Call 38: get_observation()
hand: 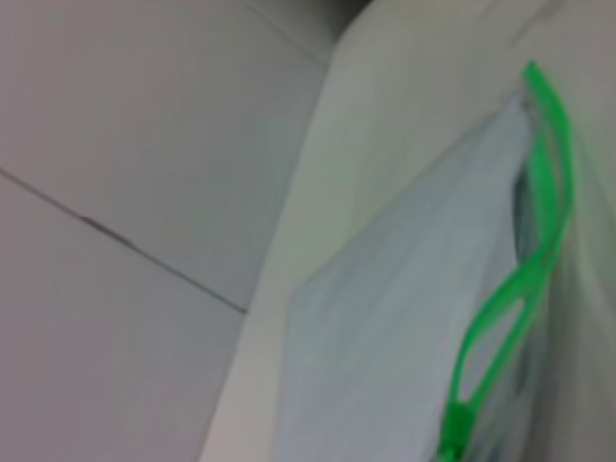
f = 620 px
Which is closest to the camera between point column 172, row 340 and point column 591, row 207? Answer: point column 591, row 207
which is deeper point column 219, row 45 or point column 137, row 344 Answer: point column 219, row 45
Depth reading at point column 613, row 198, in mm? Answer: 278 mm
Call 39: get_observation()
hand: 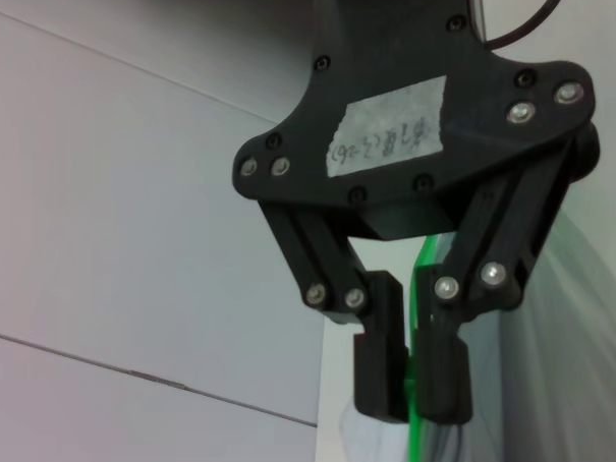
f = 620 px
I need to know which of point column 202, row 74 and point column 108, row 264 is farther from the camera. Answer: point column 202, row 74
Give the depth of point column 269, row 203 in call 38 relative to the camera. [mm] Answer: 664 mm
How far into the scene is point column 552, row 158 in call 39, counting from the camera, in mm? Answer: 129 mm
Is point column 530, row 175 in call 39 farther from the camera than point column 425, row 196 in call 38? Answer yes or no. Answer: no
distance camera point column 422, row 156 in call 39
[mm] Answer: 138 mm
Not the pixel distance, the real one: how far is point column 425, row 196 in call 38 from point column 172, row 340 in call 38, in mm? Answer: 256 mm
